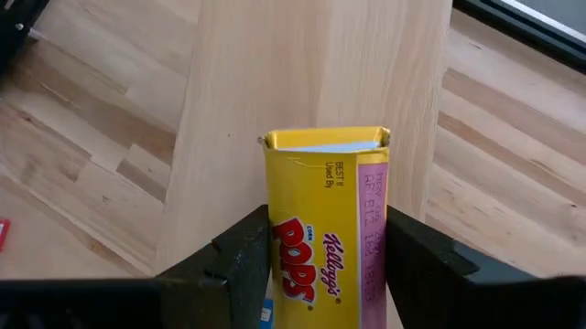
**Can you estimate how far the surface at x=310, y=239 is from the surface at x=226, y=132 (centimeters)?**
roughly 16.6 centimeters

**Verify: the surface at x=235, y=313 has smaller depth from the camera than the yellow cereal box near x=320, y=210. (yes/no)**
yes

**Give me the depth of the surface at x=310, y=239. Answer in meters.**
roughly 0.084 meters

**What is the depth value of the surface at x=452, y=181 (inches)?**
roughly 14.1 inches

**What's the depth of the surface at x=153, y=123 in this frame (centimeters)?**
roughly 38.9 centimeters

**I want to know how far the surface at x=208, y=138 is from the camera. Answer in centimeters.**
roughly 23.2 centimeters

